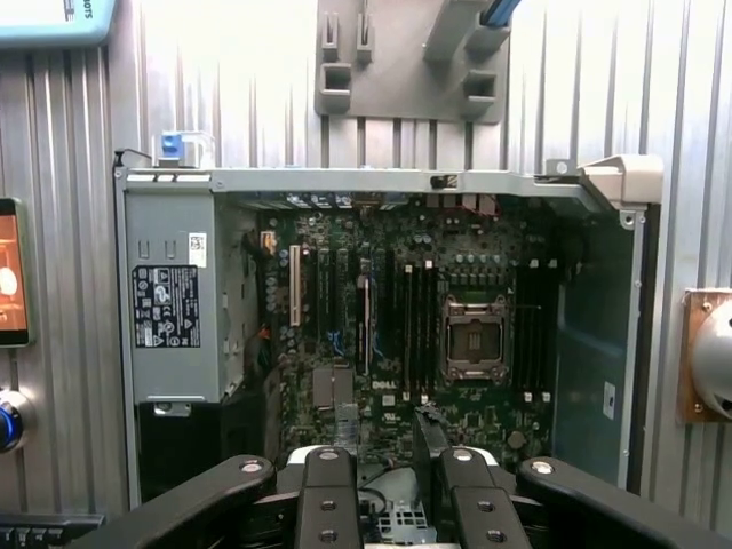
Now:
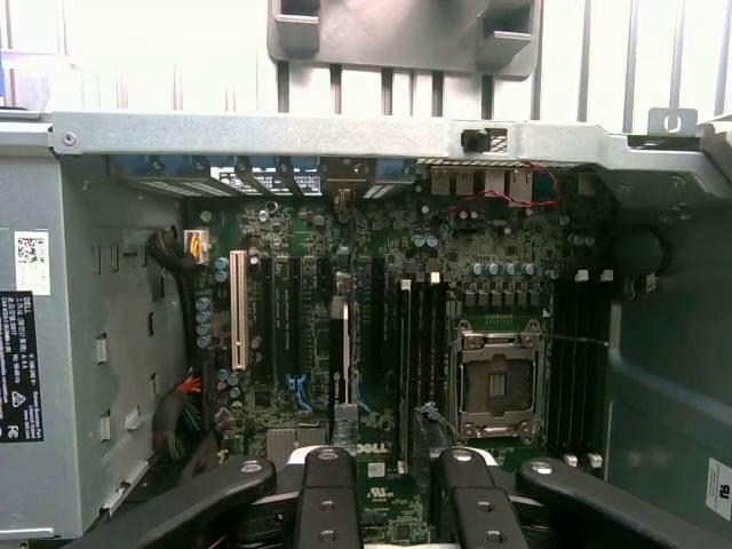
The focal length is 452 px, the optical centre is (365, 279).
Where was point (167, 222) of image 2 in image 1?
[251, 226]
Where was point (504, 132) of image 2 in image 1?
[455, 176]
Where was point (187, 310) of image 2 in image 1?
[259, 285]
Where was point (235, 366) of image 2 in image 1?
[292, 324]
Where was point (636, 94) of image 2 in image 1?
[580, 129]
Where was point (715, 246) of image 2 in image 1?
[606, 242]
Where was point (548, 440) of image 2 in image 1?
[512, 383]
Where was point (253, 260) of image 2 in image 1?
[305, 251]
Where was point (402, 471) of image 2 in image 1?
[406, 399]
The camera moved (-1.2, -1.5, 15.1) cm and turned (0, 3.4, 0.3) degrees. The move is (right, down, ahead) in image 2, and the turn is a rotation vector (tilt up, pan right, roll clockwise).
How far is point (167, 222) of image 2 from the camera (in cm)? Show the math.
In image 1: (251, 226)
Lens distortion: small
Corrected for the turn = (251, 226) rotated by (0, -3.4, -0.3) degrees = (222, 226)
Parallax in x = 222 - 167 = 55 px
Pixels from centre = 222 - 365 = -143 px
Depth = (focal length · move right - pixels from centre · move ahead) / parallax = (452 · (-1.2) - (-143) · 15.1) / 55 = (-542.4 - (-2159.3)) / 55 = 1616.9 / 55 = 29.4 cm
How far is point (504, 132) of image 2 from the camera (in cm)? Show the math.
In image 1: (455, 176)
Lens distortion: small
Corrected for the turn = (455, 176) rotated by (0, -3.4, -0.3) degrees = (427, 177)
Parallax in x = 427 - 504 = -77 px
Pixels from centre = 427 - 365 = 62 px
Depth = (focal length · move right - pixels from centre · move ahead) / parallax = (452 · (-1.2) - 62 · 15.1) / (-77) = (-542.4 - 936.2) / (-77) = -1478.6 / (-77) = 19.2 cm
